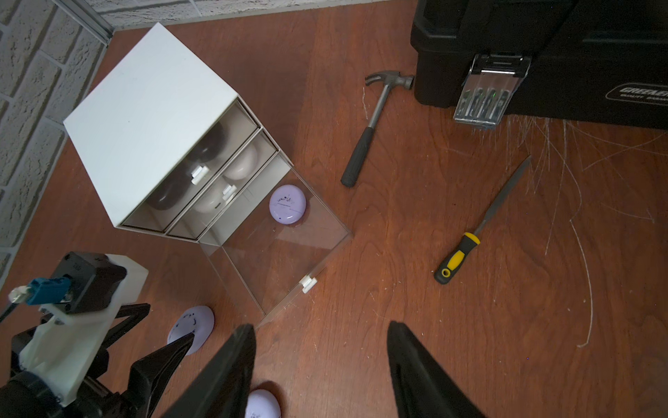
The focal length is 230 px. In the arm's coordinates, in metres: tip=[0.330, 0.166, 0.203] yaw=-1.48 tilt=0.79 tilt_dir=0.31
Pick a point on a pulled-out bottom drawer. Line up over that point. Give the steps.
Pulled-out bottom drawer: at (281, 260)
Going straight down, the gripper lands at: (360, 303)
Error right in the picture ≈ -0.100 m
Error up in the picture ≈ 0.048 m
Picture right, in the arm's axes = (cos(yaw), sin(yaw)) = (cos(-1.48), sin(-1.48)) = (0.091, -0.996)
Picture up, in the arm's axes = (-sin(yaw), cos(yaw)) = (0.996, 0.091)
Move = error right * picture right + error up * picture up = -0.100 * (0.091, -0.996) + 0.048 * (0.996, 0.091) = (0.039, 0.104) m
New position = tip + move = (0.330, 0.166) + (0.039, 0.104) = (0.369, 0.270) m
Length of the move = sqrt(0.039^2 + 0.104^2) = 0.111 m
Lined up before the move (within 0.02 m)? 0.111 >= 0.02, so no
